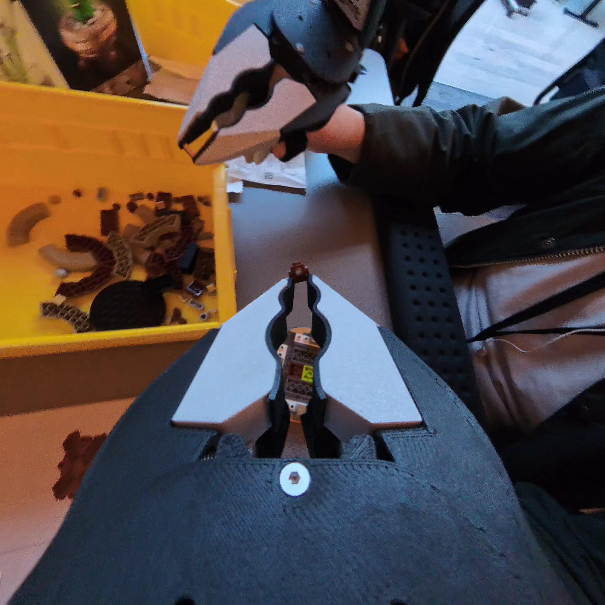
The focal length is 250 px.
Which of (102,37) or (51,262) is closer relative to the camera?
(51,262)

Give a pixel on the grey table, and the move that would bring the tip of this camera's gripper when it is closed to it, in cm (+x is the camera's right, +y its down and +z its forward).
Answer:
(311,222), offset (1.3, -9.7, 20.3)

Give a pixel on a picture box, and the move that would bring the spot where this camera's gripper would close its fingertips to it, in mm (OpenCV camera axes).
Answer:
(82, 42), offset (-237, -266, 121)

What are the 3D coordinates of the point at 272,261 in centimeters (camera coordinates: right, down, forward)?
(-3.8, -5.2, 32.1)

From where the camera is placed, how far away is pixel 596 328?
258 mm

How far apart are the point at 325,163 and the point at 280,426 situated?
38.3 centimetres

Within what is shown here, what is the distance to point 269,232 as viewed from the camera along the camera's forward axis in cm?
33.4

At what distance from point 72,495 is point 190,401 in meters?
0.244

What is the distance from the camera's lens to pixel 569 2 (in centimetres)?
308.5

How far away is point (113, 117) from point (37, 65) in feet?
0.389

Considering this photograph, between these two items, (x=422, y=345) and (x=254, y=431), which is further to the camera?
(x=422, y=345)

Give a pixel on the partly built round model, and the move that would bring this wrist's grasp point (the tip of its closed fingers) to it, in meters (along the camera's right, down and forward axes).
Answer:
(298, 371), offset (-0.003, 0.089, 0.121)

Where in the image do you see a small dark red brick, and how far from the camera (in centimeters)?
(298,272), 14.4 centimeters

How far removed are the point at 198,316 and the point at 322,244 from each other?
0.184m

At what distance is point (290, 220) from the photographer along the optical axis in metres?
0.348

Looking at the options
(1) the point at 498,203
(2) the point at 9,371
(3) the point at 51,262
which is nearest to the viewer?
(2) the point at 9,371

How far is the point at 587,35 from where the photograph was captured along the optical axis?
2973 mm

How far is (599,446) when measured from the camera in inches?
9.22

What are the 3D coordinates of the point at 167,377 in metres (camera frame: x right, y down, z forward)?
(-0.041, 0.023, 0.076)

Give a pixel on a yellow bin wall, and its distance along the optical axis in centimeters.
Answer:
(108,131), 23.9 centimeters

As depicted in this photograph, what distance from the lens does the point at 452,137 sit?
1.125 feet

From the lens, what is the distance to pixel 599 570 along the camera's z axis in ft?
0.600
